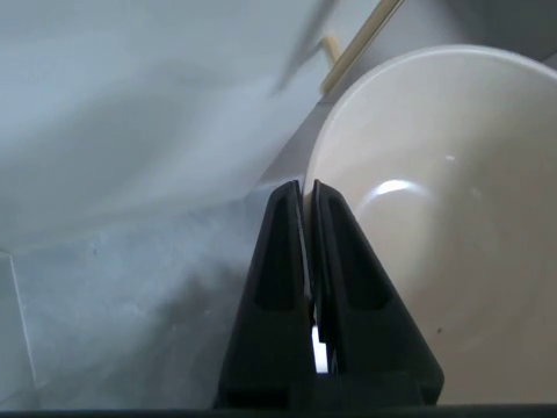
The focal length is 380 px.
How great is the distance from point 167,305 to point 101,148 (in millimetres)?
499

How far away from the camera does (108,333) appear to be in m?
0.689

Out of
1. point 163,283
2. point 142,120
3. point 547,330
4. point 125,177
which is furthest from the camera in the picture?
point 163,283

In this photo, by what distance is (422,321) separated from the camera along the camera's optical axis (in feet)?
0.543

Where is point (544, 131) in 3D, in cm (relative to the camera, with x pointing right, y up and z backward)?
(11.2, 3.3, -15.7)

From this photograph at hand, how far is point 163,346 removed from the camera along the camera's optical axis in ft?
2.341

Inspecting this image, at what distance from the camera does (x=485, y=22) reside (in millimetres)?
596

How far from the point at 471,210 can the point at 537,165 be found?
0.107ft

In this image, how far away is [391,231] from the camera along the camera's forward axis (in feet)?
0.565

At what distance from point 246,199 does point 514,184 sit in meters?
0.681

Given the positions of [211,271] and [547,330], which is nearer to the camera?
[547,330]

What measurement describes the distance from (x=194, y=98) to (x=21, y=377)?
1.955 feet

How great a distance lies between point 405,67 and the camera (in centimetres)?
13.8

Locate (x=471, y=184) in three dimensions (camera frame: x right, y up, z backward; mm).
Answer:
(90, 12, -175)

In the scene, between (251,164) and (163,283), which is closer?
(251,164)

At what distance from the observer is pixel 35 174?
30.3cm

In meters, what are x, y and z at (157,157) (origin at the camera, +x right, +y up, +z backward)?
(-0.116, 0.050, -0.360)

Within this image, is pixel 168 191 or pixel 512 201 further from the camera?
pixel 168 191

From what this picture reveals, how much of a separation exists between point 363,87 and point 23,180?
0.981ft

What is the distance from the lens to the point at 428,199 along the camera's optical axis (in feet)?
0.582

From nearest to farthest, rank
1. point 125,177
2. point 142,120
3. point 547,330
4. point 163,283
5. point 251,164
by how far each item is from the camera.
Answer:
point 547,330 → point 142,120 → point 125,177 → point 251,164 → point 163,283

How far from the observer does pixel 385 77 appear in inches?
5.36

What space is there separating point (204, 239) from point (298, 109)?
0.457 metres
